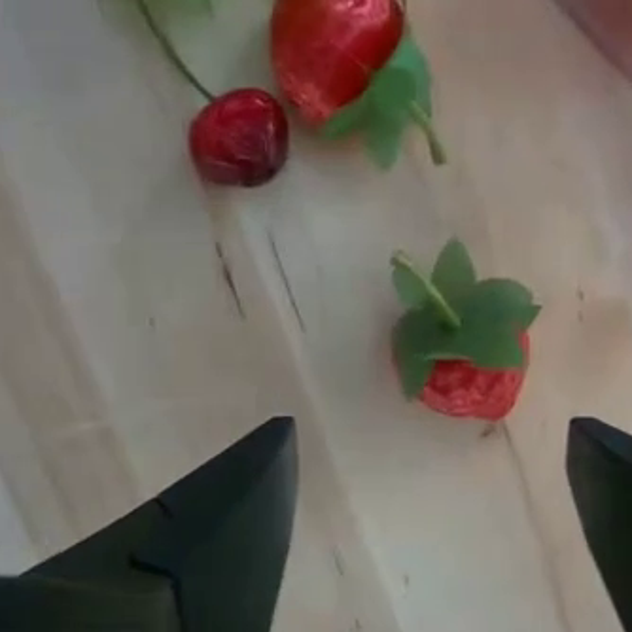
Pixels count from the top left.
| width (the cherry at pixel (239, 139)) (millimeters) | 21 |
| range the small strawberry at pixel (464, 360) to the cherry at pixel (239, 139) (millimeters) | 67 |
